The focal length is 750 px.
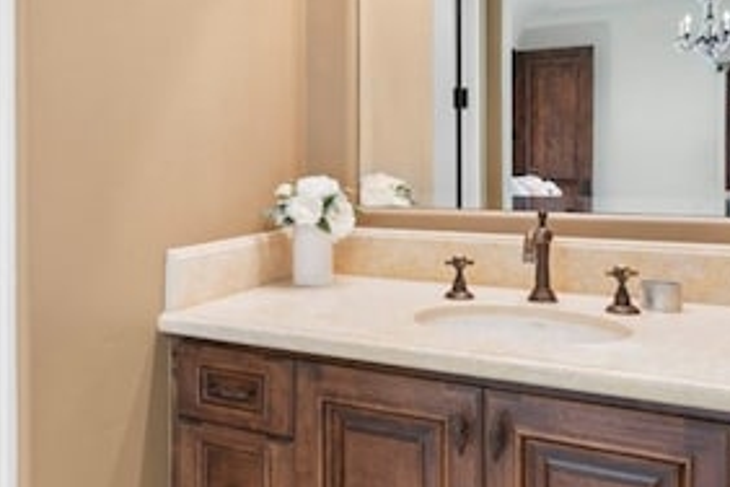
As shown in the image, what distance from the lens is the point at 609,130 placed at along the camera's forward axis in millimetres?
1906

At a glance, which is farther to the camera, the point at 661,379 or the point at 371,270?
the point at 371,270

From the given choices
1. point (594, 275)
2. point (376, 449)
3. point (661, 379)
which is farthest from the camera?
point (594, 275)

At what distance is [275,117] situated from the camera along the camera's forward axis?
1974 millimetres

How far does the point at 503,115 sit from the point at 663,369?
92 centimetres

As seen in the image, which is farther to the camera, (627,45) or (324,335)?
(627,45)

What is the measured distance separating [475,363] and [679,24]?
1.06 m

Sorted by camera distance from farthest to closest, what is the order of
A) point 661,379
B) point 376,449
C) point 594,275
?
point 594,275, point 376,449, point 661,379

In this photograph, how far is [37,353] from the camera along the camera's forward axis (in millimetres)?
1319

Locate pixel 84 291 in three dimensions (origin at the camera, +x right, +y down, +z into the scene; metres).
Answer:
(-0.54, 0.09, 1.40)

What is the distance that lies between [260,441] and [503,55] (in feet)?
3.85

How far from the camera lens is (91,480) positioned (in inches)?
57.8

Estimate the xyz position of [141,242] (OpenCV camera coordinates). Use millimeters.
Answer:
(-470, -7, 1533)

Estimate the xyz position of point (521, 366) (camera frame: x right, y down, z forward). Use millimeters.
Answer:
(249, 191, 1302)

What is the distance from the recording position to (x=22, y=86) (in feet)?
4.04

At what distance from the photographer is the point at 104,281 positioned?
145cm

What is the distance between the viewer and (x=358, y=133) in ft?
6.86

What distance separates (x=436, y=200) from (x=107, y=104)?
3.19 ft

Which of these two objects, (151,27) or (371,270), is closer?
(151,27)

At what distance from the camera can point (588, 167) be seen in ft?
6.31

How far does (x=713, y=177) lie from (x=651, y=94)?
0.24 metres

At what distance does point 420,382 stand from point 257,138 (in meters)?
0.81

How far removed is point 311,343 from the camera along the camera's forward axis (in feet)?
4.76
